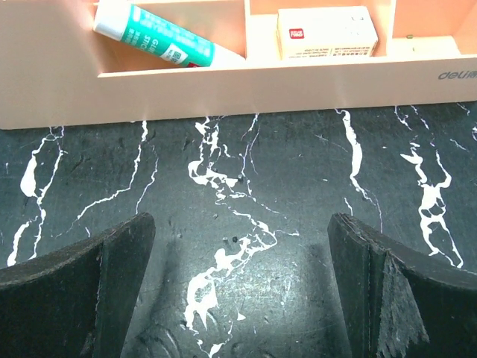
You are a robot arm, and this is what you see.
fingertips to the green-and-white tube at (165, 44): 0.099m.
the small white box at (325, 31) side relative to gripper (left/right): Right.
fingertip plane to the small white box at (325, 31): 0.106m.
